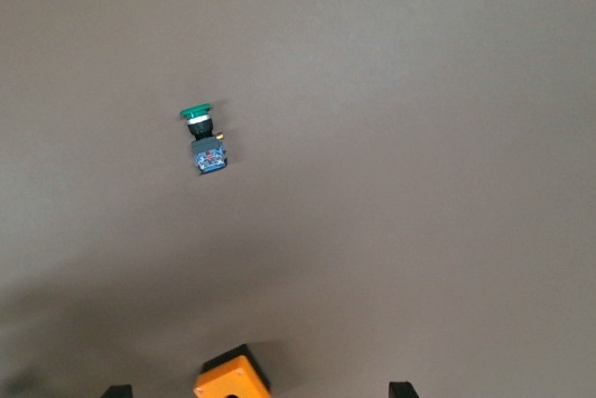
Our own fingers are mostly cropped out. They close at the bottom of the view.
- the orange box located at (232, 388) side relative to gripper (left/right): Left.
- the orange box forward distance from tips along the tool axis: 37.6 centimetres.
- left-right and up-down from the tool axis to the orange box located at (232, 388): Left 6.1 centimetres, down 18.6 centimetres.
